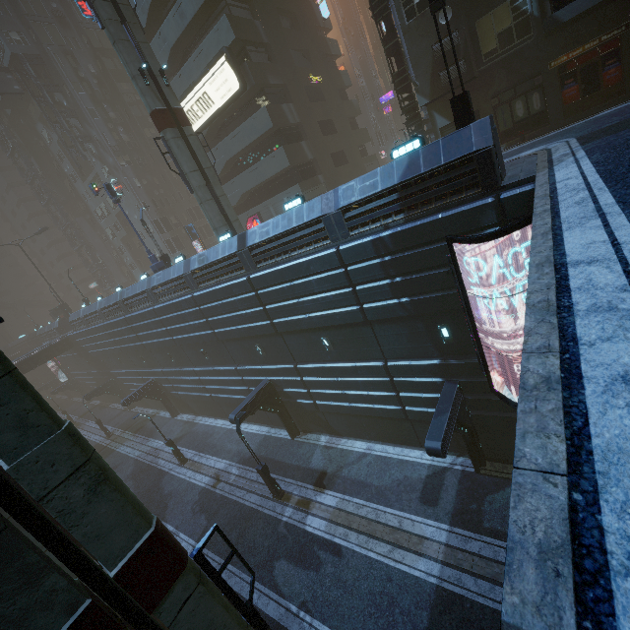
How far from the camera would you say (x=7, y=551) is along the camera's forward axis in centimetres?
428

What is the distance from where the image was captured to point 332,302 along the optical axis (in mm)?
14914

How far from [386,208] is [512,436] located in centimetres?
1126

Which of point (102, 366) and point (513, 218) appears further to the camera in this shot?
point (102, 366)

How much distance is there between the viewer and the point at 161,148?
46.4m

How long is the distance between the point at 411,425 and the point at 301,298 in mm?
8908

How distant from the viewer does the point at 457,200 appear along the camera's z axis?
10.5 m

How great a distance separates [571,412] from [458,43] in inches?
819

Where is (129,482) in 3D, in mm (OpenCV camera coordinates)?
(-15573, 14086, 26438)

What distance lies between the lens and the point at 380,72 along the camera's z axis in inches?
2023

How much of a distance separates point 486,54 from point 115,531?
81.7 feet

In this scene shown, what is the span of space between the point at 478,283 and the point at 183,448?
27.2 meters

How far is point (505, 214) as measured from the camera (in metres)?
9.58

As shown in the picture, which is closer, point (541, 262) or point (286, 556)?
point (541, 262)

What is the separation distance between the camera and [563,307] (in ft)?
10.9

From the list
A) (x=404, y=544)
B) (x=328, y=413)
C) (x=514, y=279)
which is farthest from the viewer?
(x=328, y=413)

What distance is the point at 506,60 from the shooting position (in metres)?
16.8

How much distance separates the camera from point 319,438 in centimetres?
2141

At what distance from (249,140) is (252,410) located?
21464 millimetres

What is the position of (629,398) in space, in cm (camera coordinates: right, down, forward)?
(213, 56, 213)

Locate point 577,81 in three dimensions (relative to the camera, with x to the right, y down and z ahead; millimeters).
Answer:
(13351, -11898, 16031)

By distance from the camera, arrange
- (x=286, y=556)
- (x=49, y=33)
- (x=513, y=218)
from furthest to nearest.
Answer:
(x=49, y=33), (x=286, y=556), (x=513, y=218)

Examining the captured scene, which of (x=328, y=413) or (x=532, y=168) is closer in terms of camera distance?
(x=532, y=168)
